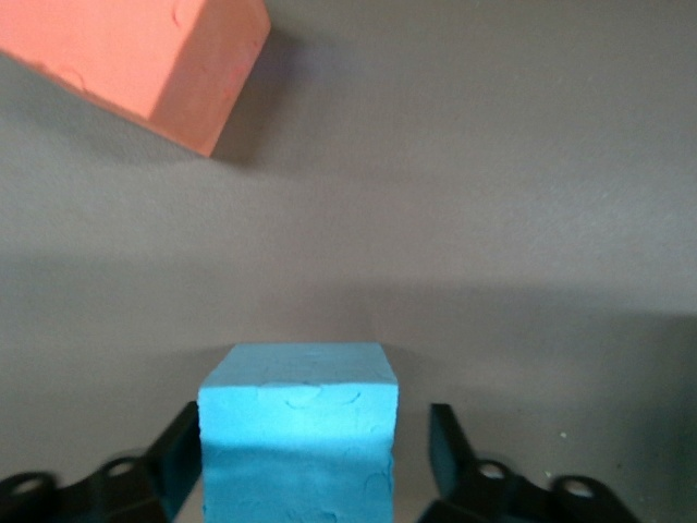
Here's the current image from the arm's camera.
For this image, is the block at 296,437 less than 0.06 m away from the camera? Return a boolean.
false
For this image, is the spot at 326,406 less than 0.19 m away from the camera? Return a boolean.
true
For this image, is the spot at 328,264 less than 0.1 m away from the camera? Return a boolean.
false
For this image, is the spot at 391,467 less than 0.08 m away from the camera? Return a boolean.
false
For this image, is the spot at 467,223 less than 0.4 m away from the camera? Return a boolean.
true
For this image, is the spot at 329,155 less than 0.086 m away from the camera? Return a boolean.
false
